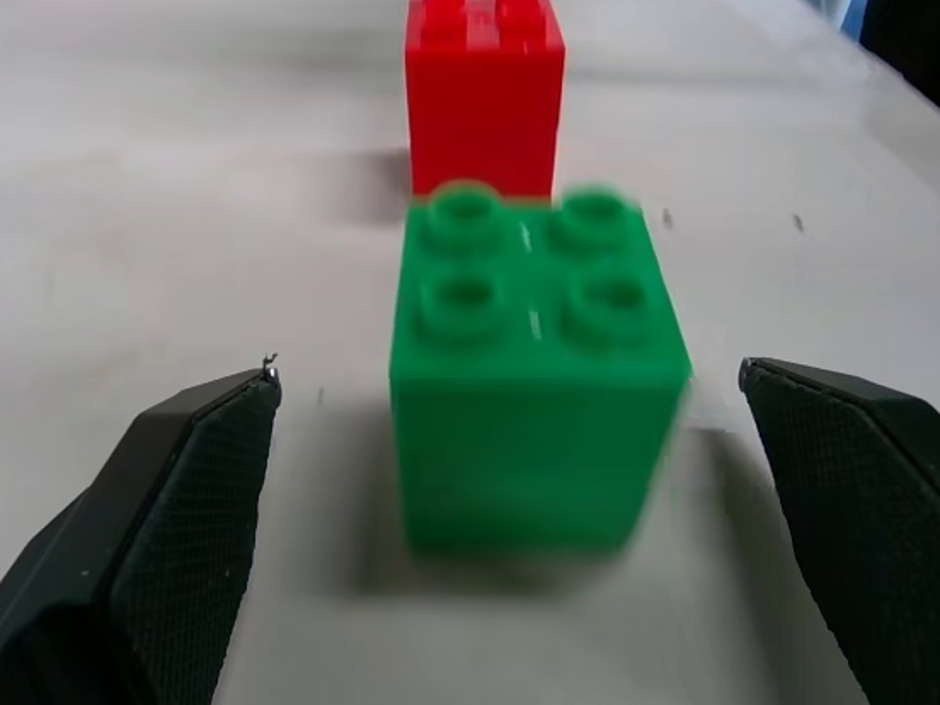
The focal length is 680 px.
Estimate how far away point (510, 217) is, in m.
0.092
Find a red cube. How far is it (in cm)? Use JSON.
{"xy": [484, 87], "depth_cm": 13.0}
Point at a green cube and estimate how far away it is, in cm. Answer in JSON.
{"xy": [535, 390], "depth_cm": 7.1}
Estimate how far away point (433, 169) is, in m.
0.141
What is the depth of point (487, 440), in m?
0.076
